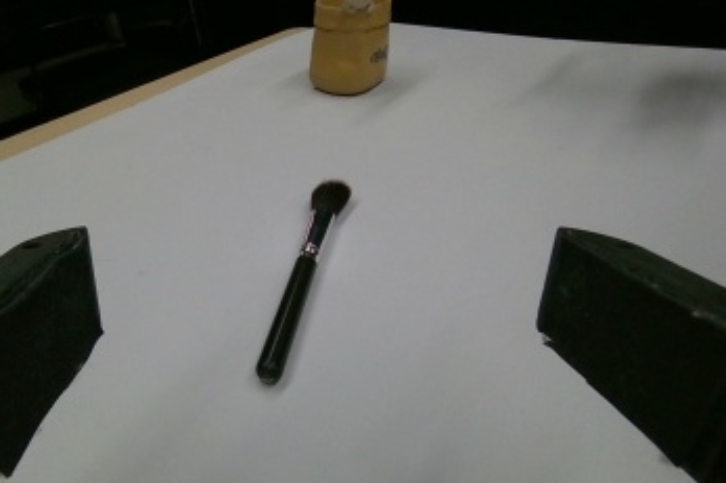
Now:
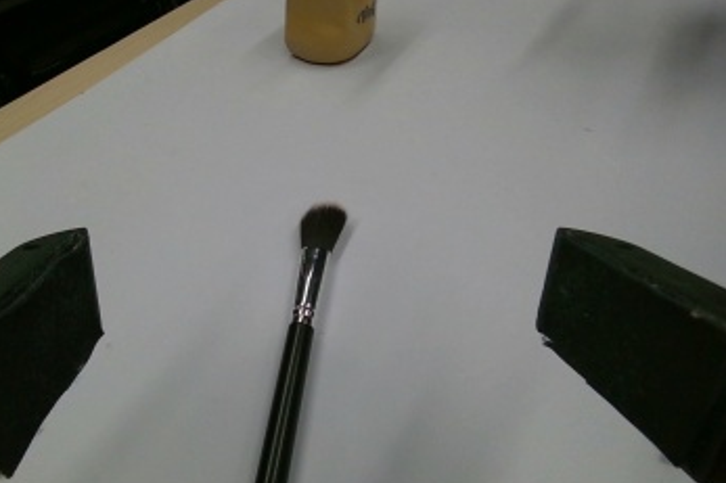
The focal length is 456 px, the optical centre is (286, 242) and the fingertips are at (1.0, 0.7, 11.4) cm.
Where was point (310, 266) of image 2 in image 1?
[317, 221]
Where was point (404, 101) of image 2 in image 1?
[409, 122]
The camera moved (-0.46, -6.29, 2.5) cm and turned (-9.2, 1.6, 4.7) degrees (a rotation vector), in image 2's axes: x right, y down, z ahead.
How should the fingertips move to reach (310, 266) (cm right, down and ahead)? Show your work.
In image 1: (317, 221)
Lens distortion: small
Without the rotation = (317, 221) rotated by (9.2, -1.6, -4.7) degrees = (300, 145)
Shift in y = 145 − 266 = -121 px
Pixels from centre = 145 − 242 = -97 px
Depth = (focal length × move down − pixels from centre × move ahead) ÷ shift = (456 × (-6.29) − (-97) × 2.5) ÷ (-121) = (-2868.24 − (-242.5)) ÷ (-121) = -2625.74 ÷ (-121) = 21.7 cm
Right of the camera = (x − centre x) × depth ÷ focal length = (310 − 286) × 21.7 ÷ 456 = 1.1 cm
Down from the camera = (y − centre y) × depth ÷ focal length = (266 − 242) × 21.7 ÷ 456 = 1.1 cm
Offset = (right, down, depth) − fingertips = (1.1, 1.1, 21.7) − (1.0, 0.7, 11.4) = (0.1, 0.4, 10.3) cm
Between the fingers? no
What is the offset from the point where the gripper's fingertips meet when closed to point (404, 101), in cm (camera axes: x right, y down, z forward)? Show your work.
In image 1: (409, 122)
Lens distortion: small
Without the rotation = (409, 122) rotated by (9.2, -1.6, -4.7) degrees = (388, 31)
Shift in y = 31 − 101 = -70 px
Pixels from centre = 31 − 242 = -211 px
Depth = (focal length × move down − pixels from centre × move ahead) ÷ shift = (456 × (-6.29) − (-211) × 2.5) ÷ (-70) = (-2868.24 − (-527.5)) ÷ (-70) = -2340.74 ÷ (-70) = 33.4 cm
Right of the camera = (x − centre x) × depth ÷ focal length = (404 − 286) × 33.4 ÷ 456 = 8.6 cm
Down from the camera = (y − centre y) × depth ÷ focal length = (101 − 242) × 33.4 ÷ 456 = -10.3 cm
Offset = (right, down, depth) − fingertips = (8.6, -10.3, 33.4) − (1.0, 0.7, 11.4) = (7.6, -11.0, 22.0) cm
Between the fingers? no
